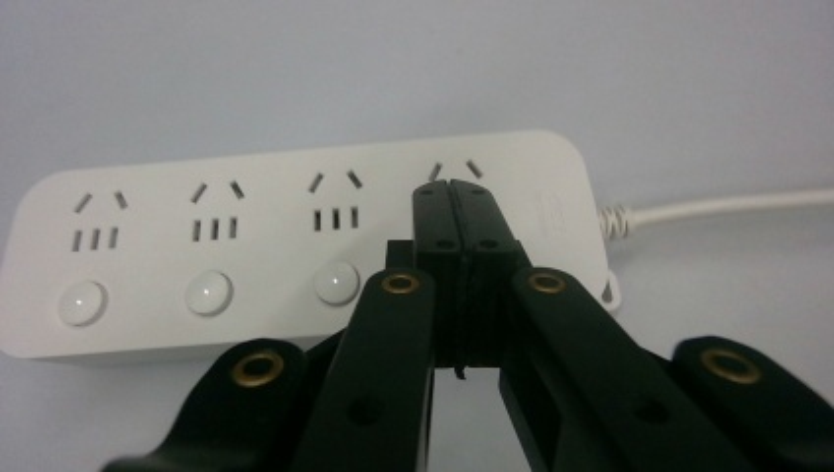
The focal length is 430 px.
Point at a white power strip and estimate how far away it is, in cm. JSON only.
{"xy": [178, 258], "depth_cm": 14.4}
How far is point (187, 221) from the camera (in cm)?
14.9
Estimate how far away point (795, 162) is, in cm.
17.9
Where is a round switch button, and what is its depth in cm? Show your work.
Location: (209, 290)
Opposite edges: (192, 310), (226, 277)
Size in pixels = sqrt((226 - 192)^2 + (310 - 277)^2) = 47 px
True size ≈ 1.5 cm
Depth = focal length * true size / size in pixels = 430 * 1.5 / 47 = 13.7 cm
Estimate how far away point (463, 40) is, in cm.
20.8
